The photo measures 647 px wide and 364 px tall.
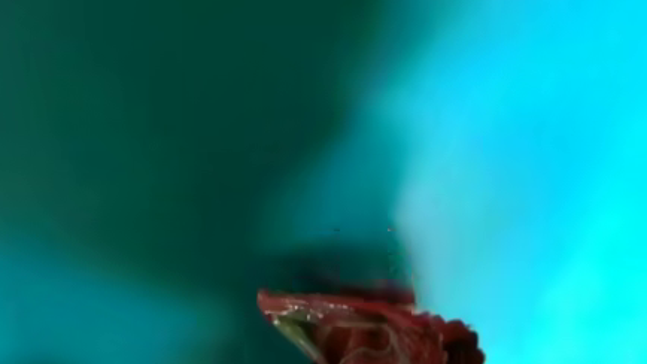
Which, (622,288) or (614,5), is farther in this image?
(622,288)

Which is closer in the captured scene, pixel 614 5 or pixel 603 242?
pixel 614 5

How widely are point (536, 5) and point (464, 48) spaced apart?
1.1 centimetres

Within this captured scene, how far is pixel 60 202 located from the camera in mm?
82

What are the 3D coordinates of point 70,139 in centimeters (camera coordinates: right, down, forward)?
(-3.9, -0.6, 7.6)

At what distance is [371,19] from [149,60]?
0.105 feet

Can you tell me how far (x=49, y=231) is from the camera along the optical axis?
0.277ft

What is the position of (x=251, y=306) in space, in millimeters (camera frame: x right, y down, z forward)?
(-14, 25, 95)

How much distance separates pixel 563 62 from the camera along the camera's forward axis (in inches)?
2.88

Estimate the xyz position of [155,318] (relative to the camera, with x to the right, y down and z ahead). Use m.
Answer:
(-0.033, 0.027, 0.096)

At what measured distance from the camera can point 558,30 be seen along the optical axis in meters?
0.071

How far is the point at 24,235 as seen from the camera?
85mm

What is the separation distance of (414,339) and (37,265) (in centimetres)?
6.8

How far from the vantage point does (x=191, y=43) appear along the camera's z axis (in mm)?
70

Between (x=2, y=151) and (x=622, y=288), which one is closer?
(x=2, y=151)

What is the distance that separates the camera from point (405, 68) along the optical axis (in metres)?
0.073

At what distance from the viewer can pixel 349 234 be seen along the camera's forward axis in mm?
88

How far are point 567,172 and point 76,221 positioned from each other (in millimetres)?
85

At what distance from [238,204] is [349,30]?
0.034 metres

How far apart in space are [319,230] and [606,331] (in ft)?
0.240

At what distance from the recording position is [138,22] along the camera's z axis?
6.8 cm
